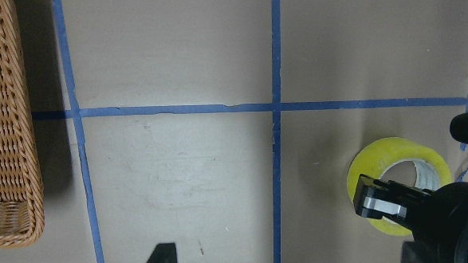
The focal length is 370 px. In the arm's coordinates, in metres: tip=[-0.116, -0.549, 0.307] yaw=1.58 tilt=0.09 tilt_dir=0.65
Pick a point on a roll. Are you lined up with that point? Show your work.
Roll: pixel (375, 166)
Where the gripper would land: (262, 122)
Gap right in the picture ≈ 0.127 m
Gap up in the picture ≈ -0.046 m
Picture right, in the arm's axes = (cos(yaw), sin(yaw)) = (cos(1.58), sin(1.58)) = (-0.009, 1.000)
Picture up, in the arm's axes = (-sin(yaw), cos(yaw)) = (-1.000, -0.009)
Move = gap right · picture right + gap up · picture up = 0.127 · (-0.009, 1.000) + (-0.046) · (-1.000, -0.009) = (0.045, 0.127) m
New position = tip + move = (-0.116, -0.549) + (0.045, 0.127) = (-0.071, -0.422) m
Length of the move = √(0.045² + 0.127²) = 0.135 m
Lined up (within 0.02 m)? 0.135 ≥ 0.02, so no
